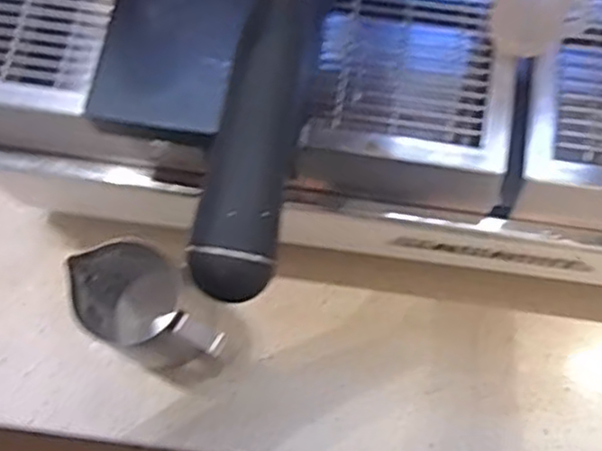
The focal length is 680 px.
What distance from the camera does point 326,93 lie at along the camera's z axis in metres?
0.417

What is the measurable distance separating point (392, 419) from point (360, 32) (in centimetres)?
28.3

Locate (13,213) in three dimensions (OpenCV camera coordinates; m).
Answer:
(-0.228, -0.007, 0.584)

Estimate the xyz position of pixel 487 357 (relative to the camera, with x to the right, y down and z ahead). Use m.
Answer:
(0.148, 0.105, 0.517)

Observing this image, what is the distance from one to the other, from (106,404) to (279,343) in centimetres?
14.0

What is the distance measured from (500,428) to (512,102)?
251 millimetres

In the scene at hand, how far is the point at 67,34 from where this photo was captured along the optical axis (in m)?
0.450

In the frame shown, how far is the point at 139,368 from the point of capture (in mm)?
543

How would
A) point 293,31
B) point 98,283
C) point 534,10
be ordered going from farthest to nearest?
point 98,283 → point 534,10 → point 293,31

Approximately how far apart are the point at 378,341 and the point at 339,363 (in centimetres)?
3.5

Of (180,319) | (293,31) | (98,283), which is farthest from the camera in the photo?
(98,283)

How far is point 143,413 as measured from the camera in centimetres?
53.2

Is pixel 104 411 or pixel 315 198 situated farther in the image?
pixel 104 411

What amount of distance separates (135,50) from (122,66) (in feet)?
0.039

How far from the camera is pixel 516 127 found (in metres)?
0.403

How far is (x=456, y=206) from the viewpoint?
0.439 m

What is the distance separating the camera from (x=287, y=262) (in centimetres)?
55.0

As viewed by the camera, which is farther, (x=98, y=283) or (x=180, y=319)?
(x=98, y=283)

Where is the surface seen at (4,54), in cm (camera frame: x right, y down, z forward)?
(-17.6, -10.2, 44.5)

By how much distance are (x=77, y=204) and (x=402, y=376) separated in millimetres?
304

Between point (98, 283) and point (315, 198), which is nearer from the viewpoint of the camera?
point (315, 198)

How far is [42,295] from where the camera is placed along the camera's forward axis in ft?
1.848

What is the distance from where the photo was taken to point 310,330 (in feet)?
1.761
